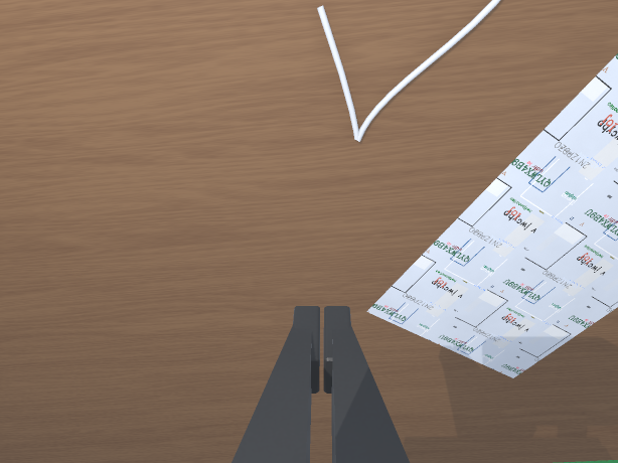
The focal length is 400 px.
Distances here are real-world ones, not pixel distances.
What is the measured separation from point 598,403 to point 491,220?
0.34 meters

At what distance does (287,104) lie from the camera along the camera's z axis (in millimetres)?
291

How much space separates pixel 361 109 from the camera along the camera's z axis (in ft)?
0.95

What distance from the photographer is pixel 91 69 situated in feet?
0.93

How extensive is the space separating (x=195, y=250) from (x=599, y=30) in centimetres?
34.8

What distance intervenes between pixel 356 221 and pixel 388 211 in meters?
0.03

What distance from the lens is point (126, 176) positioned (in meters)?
0.33

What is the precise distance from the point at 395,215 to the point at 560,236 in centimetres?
14.9

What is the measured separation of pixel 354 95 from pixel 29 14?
0.22m

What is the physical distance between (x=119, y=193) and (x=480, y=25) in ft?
0.98

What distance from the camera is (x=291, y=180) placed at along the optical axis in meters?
0.33

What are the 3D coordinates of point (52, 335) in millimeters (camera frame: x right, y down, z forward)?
(-275, 112, 449)

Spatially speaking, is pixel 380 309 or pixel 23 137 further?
pixel 380 309

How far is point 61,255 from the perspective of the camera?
1.252 ft

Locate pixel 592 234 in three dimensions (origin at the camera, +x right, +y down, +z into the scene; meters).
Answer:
(0.249, 0.002, 0.346)

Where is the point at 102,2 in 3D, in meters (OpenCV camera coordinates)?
(-0.130, -0.145, 0.258)

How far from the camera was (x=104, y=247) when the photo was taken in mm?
374

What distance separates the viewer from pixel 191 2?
0.838ft

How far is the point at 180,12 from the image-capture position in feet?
0.85
